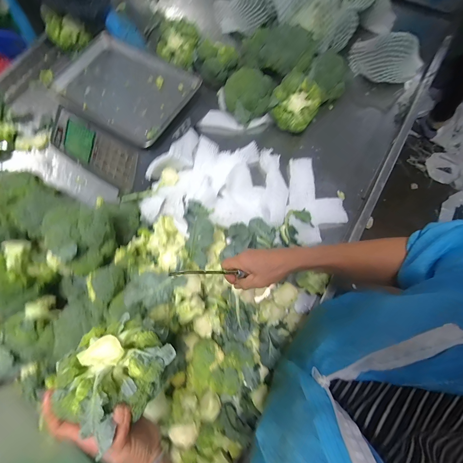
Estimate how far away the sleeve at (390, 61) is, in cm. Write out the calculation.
Endpoints: (348, 60), (422, 60)
True span ≈ 21.9 cm
Apparent span = 422 - 348 = 74 px
Focal length ≈ 240 px
Distance = focal length × true span / apparent span = 240 × 21.9 / 74 = 71.0 cm
